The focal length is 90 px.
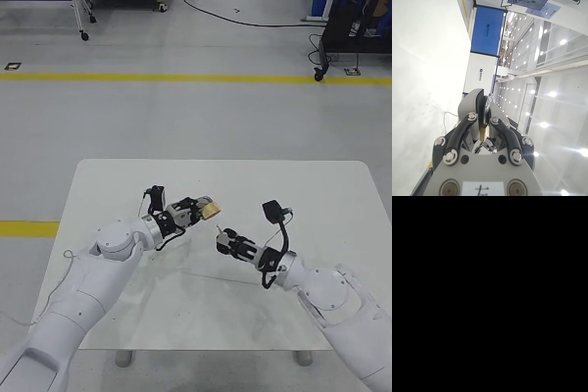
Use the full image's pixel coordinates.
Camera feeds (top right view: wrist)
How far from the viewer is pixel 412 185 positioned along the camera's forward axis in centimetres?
21.8

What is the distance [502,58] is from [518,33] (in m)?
2.718

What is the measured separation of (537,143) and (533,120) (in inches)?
72.37

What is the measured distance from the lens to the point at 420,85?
188mm

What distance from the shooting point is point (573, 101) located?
5399 mm

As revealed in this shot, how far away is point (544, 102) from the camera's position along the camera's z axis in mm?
7188

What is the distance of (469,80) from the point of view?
3096 mm

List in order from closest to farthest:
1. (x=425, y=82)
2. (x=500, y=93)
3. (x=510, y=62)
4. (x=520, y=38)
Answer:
(x=425, y=82)
(x=520, y=38)
(x=510, y=62)
(x=500, y=93)

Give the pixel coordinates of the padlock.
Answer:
[483, 133]

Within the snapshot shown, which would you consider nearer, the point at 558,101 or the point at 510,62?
the point at 558,101

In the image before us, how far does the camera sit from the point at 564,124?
18.732 ft

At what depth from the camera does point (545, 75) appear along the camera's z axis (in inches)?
290.08

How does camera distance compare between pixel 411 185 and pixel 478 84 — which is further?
pixel 478 84

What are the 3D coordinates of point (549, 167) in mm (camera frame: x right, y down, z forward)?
(4250, 4930, 6112)

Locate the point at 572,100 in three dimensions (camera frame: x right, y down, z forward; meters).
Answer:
(5.155, 0.124, 5.482)

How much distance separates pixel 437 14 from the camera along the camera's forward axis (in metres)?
0.184

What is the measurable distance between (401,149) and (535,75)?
9.244m

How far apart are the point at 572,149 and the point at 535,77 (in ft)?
19.336
